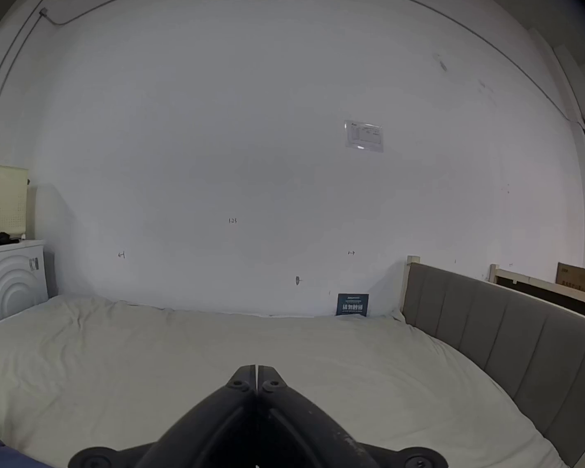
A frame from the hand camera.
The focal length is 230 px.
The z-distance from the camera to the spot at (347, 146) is 119.6 cm.
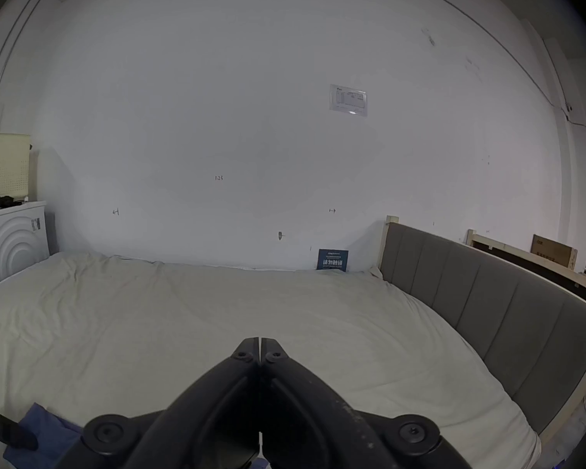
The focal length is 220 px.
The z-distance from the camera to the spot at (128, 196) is 99.8 cm.
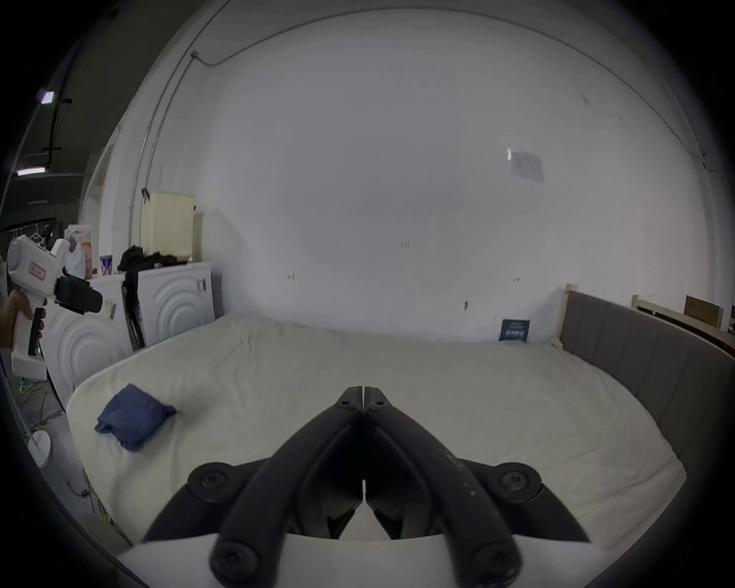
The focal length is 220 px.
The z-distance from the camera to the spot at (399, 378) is 68.9 cm.
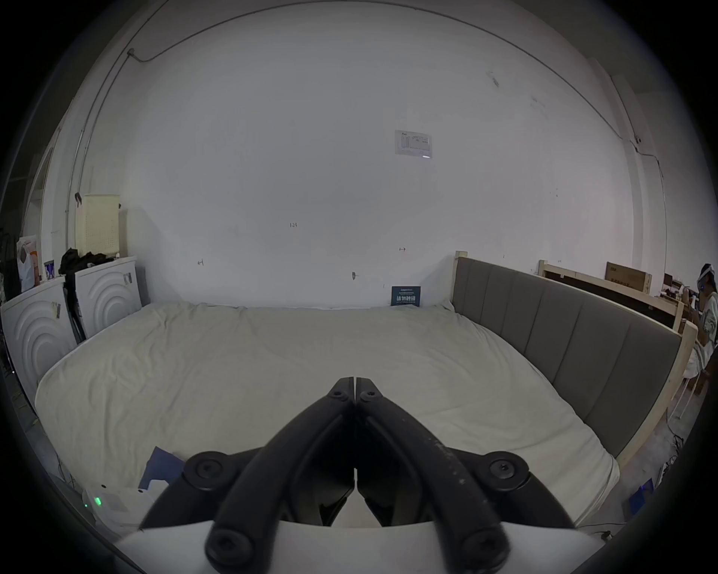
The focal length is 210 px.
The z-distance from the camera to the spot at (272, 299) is 118.9 cm.
